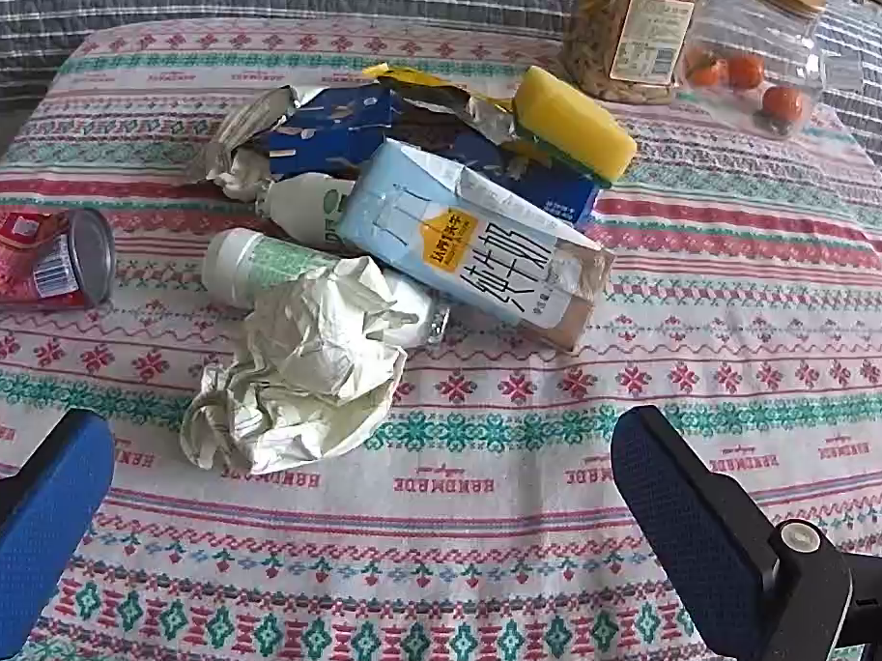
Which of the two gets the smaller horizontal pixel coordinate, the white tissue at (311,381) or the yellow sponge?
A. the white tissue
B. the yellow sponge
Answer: A.
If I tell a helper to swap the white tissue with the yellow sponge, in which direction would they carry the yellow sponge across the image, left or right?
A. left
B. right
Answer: A.
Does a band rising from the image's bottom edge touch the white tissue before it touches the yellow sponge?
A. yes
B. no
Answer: A.
